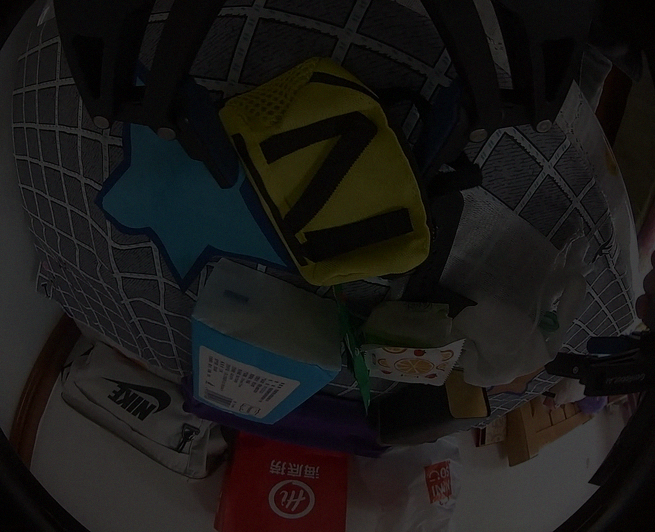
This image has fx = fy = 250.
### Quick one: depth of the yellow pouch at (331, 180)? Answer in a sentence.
Measured from the camera, the yellow pouch at (331, 180) is 9.1 centimeters away.

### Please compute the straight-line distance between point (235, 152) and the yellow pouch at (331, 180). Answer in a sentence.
Measured point to point, point (235, 152) and the yellow pouch at (331, 180) are 4.5 centimeters apart.

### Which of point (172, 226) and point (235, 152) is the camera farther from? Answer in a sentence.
Checking point (172, 226) against point (235, 152), the farther from the camera turns out to be point (172, 226).

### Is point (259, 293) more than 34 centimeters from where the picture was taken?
Nope

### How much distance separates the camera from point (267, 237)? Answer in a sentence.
Relative to the camera, point (267, 237) sits at a depth of 14.1 centimeters.

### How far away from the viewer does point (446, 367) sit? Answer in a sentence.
The scene depth at point (446, 367) is 13.9 centimeters.

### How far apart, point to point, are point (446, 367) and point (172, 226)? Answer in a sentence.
The real-world distance between point (446, 367) and point (172, 226) is approximately 20.1 centimeters.

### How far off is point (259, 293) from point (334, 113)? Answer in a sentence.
The direct distance between point (334, 113) and point (259, 293) works out to 11.0 centimeters.

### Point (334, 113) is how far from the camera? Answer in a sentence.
In this image, the depth of point (334, 113) is roughly 7.9 centimeters.

